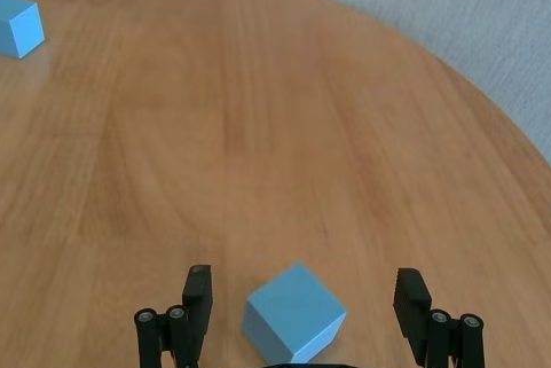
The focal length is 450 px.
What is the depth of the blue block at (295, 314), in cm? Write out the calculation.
True size ~ 3.9 cm
Endpoints: (256, 347), (326, 290)
Size in the image = sqrt((326 - 256)**2 + (347 - 290)**2) = 90 px
Distance = focal length * true size / size in the image = 450 * 3.9 / 90 = 19.5 cm
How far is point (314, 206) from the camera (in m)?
0.264
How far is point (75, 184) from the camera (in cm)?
25.1
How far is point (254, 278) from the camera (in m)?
0.225
